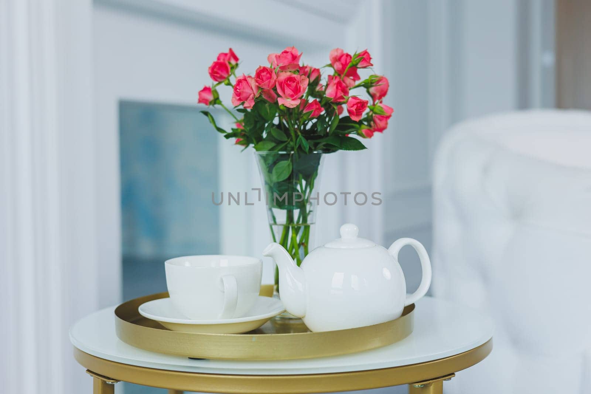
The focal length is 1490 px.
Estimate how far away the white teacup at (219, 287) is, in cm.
153.9
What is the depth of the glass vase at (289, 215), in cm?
164.7
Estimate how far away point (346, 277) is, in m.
1.530
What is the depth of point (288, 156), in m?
1.634
